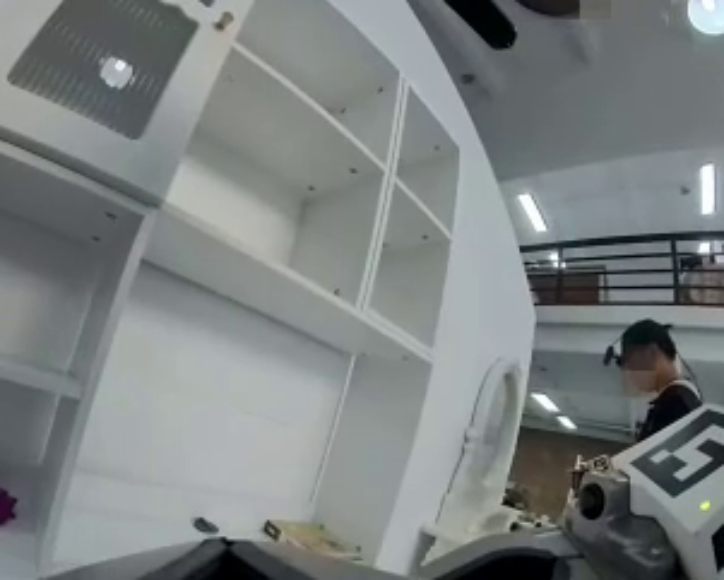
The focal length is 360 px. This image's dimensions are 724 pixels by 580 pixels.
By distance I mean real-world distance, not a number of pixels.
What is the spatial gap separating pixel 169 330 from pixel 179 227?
0.870 feet

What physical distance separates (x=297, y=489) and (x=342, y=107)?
3.383 ft

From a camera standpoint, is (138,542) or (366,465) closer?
(138,542)

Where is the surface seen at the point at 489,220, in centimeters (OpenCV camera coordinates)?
(63.5, -34.9, 191.4)

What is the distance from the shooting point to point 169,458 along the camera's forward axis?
1.910ft

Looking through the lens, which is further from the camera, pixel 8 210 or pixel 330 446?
pixel 330 446

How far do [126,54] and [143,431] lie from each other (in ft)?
2.04

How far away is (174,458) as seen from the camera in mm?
590

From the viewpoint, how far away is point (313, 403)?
2.921 ft

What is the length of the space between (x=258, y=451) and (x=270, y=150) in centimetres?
67.2

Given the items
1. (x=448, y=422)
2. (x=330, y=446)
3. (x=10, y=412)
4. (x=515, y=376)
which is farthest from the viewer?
(x=515, y=376)

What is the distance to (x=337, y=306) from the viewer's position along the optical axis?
63.8 cm

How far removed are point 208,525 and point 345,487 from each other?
373mm

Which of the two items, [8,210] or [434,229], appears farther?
[434,229]

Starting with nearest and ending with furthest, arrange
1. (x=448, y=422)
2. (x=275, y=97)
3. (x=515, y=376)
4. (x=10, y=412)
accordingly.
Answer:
1. (x=10, y=412)
2. (x=275, y=97)
3. (x=448, y=422)
4. (x=515, y=376)

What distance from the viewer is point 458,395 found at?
1526 millimetres

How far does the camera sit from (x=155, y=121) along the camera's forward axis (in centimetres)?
39.7

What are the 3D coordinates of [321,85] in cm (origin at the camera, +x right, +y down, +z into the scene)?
(-7.8, -54.3, 94.6)

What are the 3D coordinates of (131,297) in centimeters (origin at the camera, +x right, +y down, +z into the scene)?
(-40.9, -0.1, 56.7)

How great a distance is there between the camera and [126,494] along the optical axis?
1.619 ft

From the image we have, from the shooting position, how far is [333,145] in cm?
73.5

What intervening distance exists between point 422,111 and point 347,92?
0.645 ft

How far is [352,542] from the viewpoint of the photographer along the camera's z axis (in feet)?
2.46
